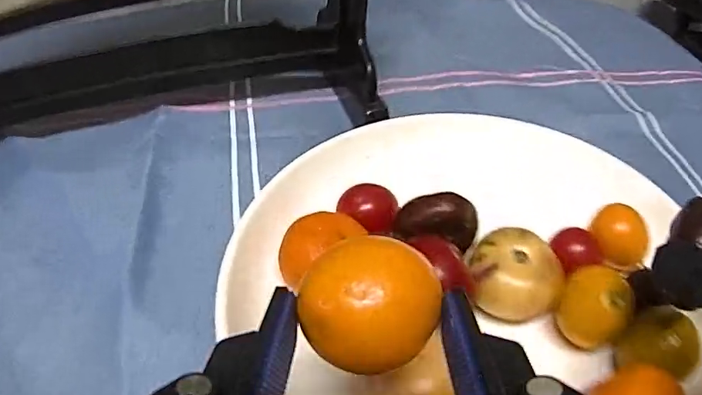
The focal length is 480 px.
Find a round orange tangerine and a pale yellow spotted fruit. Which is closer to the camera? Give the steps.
Round orange tangerine: pixel (369, 305), depth ≈ 10.6 cm
Pale yellow spotted fruit: pixel (513, 273), depth ≈ 19.8 cm
Compare the depths: 10.6 < 19.8
Closer to the camera: round orange tangerine
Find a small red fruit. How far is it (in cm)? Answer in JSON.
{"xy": [367, 207], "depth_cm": 22.7}
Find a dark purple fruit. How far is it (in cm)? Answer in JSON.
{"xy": [436, 219], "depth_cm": 21.1}
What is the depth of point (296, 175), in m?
0.244
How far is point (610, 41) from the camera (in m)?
0.448
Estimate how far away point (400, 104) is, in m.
0.345
